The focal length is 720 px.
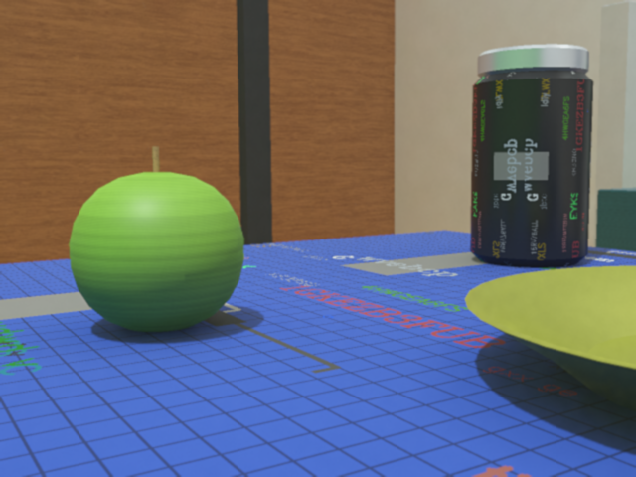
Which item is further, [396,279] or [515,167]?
[515,167]

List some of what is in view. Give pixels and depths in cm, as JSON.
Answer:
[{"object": "jar", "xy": [532, 156], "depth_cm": 43.1}]

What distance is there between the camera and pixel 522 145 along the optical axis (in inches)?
17.02

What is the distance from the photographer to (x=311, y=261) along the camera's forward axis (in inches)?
18.89

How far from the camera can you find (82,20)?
333.4 centimetres

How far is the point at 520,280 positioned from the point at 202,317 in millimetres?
122

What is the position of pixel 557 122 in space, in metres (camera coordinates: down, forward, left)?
(-0.069, 0.428, -0.142)

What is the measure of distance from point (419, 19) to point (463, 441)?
450.9 centimetres

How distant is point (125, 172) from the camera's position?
3.52m

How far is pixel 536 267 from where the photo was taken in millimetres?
443

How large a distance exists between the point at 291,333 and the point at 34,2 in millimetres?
3342

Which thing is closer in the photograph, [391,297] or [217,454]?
[217,454]

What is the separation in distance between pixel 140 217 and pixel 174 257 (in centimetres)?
1.9

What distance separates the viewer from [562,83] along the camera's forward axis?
1.398 ft

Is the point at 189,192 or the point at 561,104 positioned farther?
the point at 561,104

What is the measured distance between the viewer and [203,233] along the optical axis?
0.27m

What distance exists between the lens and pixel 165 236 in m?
0.26

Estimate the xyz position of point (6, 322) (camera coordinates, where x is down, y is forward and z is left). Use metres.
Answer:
(0.036, 0.307, 0.132)
